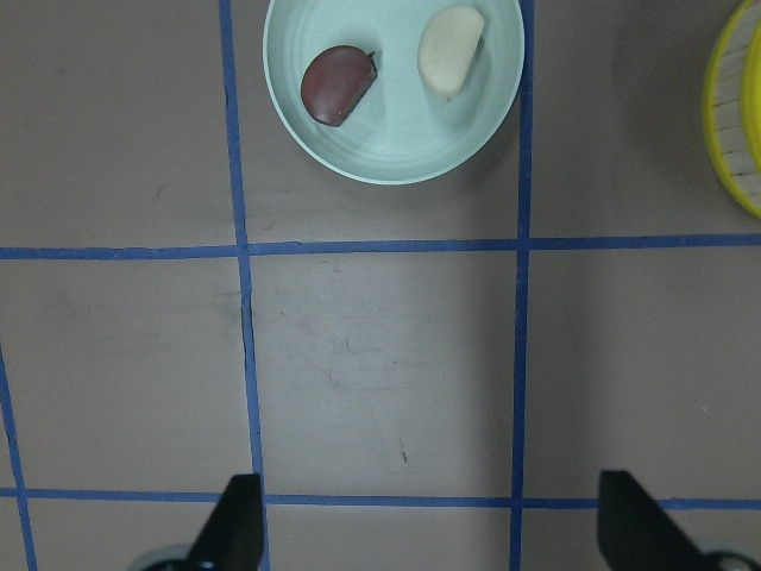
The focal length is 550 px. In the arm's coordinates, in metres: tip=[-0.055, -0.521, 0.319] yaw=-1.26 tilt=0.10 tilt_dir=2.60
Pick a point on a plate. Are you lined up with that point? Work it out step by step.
Plate: at (406, 136)
Spot straight below the gripper: (427, 289)
Offset right in the image ≈ -0.018 m
Offset up in the image ≈ 0.129 m
Image right, in the arm's axes = (cos(yaw), sin(yaw)) = (cos(-1.26), sin(-1.26)) = (0.306, -0.952)
Image up, in the arm's axes = (-sin(yaw), cos(yaw)) = (0.952, 0.306)
Move = offset right × image right + offset up × image up = -0.018 × (0.306, -0.952) + 0.129 × (0.952, 0.306) = (0.117, 0.057) m
Target = tip + move = (-0.055, -0.521) + (0.117, 0.057) = (0.062, -0.464) m
Distance to move = √(0.117² + 0.057²) = 0.130 m
Lined up (within 0.02 m)? 0.130 ≥ 0.02, so no
